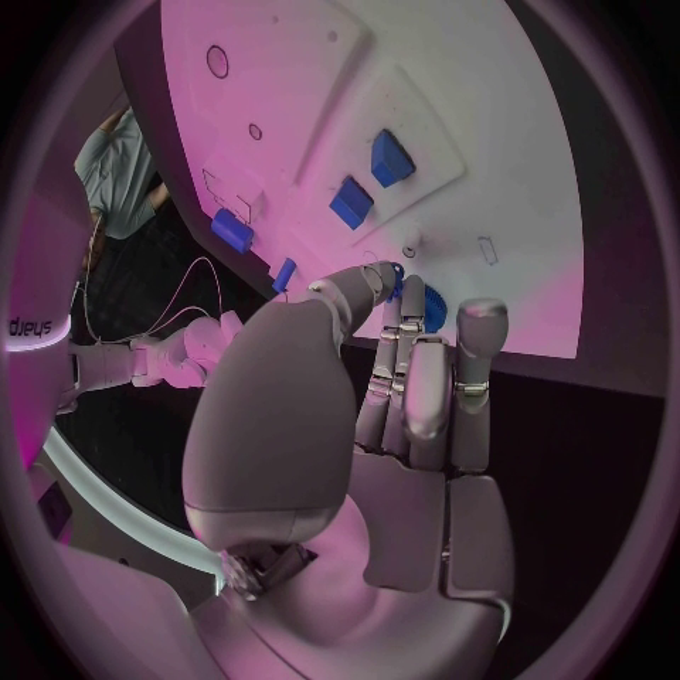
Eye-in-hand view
Depth check: which is nearer the camera, point (490, 264) or point (434, 176)?
Answer:
point (434, 176)
For this image, determine the depth of point (393, 146). I need it in mm. Leave out the unit.
Answer:
72
depth of point (361, 172)
I need it in mm. Leave out the unit.
Answer:
96
